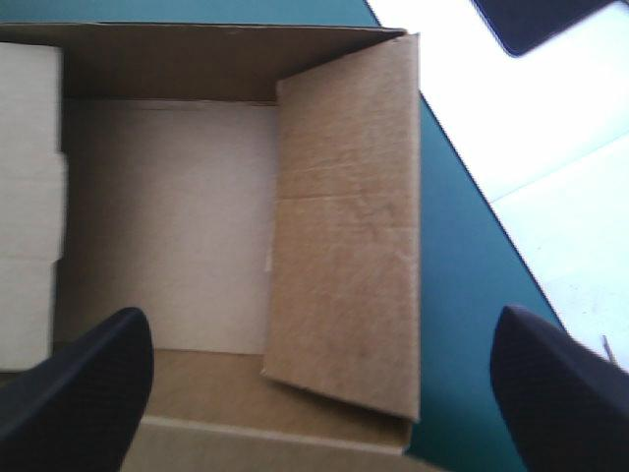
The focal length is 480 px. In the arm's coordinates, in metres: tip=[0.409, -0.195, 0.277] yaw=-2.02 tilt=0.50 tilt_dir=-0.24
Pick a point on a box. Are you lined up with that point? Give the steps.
Box: at (243, 157)
Spot straight below the gripper: (347, 301)
Offset right in the picture ≈ -0.075 m
Offset up in the picture ≈ 0.098 m
Picture right, in the arm's axes = (cos(yaw), sin(yaw)) = (cos(-2.02), sin(-2.02)) = (-0.434, -0.901)
Picture up, in the arm's axes = (-sin(yaw), cos(yaw)) = (0.901, -0.434)
Move = offset right * picture right + offset up * picture up = -0.075 * (-0.434, -0.901) + 0.098 * (0.901, -0.434) = (0.121, 0.025) m
Goal = tip + move = (0.409, -0.195) + (0.121, 0.025) = (0.530, -0.170) m
Distance to move = sqrt(0.121^2 + 0.025^2) = 0.124 m
Lined up (within 0.02 m)? 0.124 >= 0.02, so no
